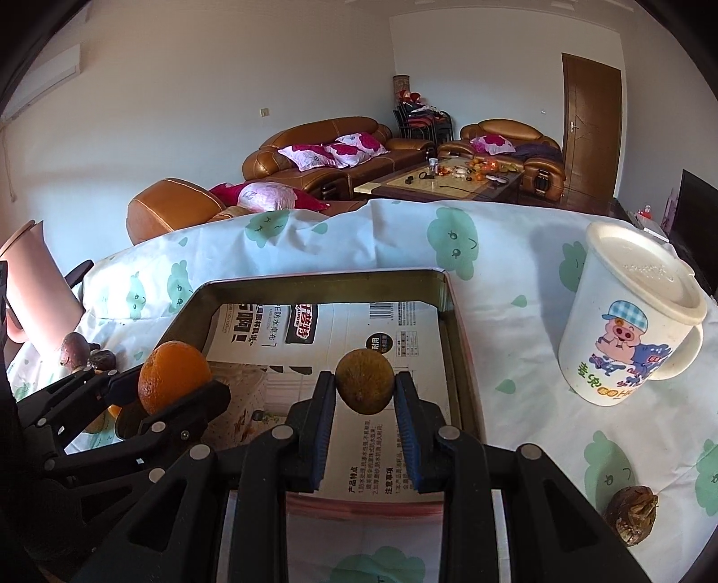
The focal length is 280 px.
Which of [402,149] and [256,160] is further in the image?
[402,149]

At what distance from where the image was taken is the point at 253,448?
0.07 meters

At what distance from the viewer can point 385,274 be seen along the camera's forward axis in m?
0.19

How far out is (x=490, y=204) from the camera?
0.23 m

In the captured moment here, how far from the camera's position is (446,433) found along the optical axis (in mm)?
76

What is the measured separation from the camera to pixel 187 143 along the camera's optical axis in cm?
169.5

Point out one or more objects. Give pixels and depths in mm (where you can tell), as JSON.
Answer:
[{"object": "dark shrivelled fruit", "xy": [633, 516]}, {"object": "lidded white mug", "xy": [628, 323]}, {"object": "pink kettle", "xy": [32, 287]}, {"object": "orange", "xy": [173, 376], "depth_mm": 112}, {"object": "brown kiwi", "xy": [365, 381], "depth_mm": 110}]

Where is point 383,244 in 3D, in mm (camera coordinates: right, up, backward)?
(18, 53, -221)

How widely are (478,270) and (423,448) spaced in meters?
0.18

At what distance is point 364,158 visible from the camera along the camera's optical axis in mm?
2415

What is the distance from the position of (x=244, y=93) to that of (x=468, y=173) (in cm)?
218.4

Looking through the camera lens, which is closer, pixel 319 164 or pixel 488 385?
pixel 488 385

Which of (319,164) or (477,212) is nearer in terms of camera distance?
(477,212)

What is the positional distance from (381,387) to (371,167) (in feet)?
8.31

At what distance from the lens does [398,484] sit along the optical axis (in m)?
0.12

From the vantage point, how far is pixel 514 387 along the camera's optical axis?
15.6cm

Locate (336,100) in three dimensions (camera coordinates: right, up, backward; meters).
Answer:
(-0.318, 2.577, -2.691)

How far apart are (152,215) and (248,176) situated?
1.53 m
